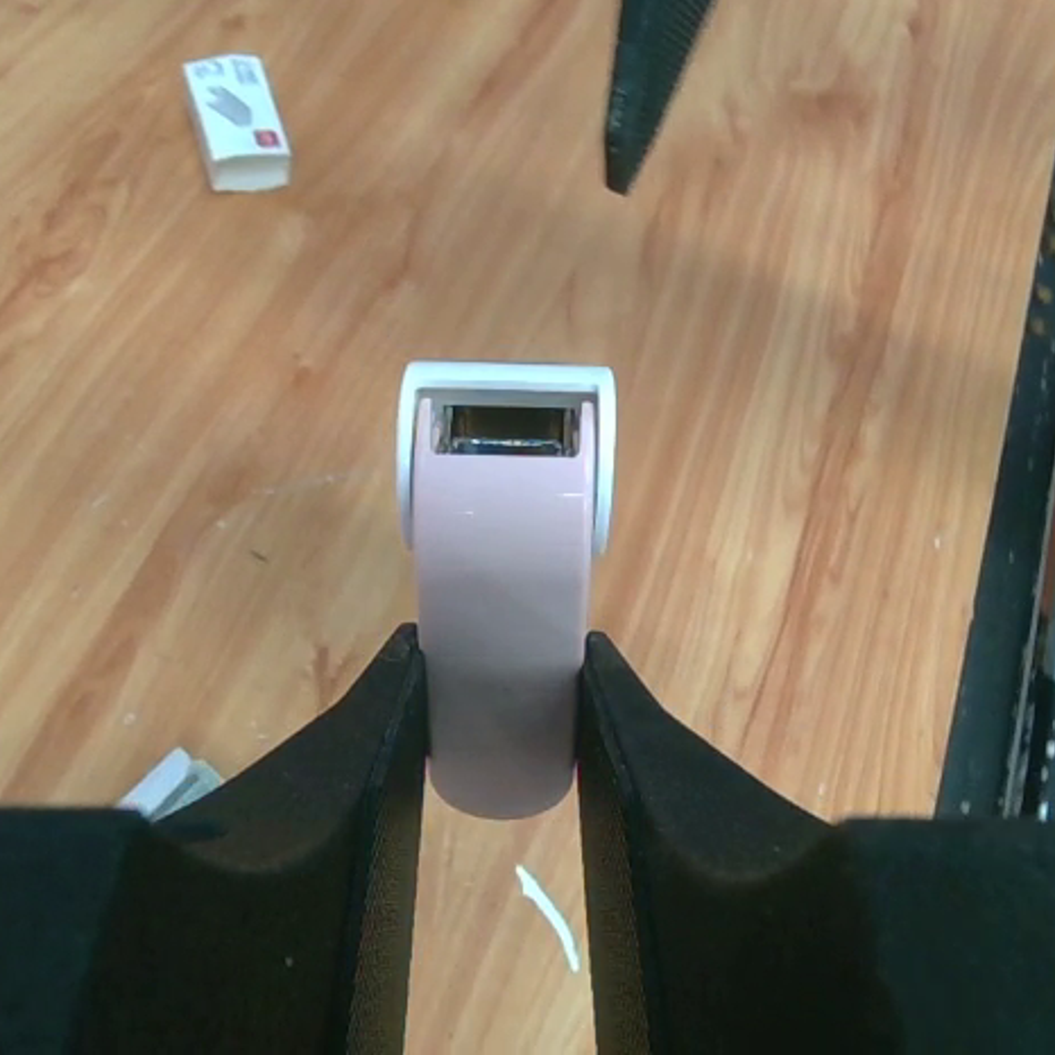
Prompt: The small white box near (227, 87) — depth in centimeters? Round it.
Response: Estimated at 38 centimetres.

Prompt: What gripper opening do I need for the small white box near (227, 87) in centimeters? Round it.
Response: About 3 centimetres.

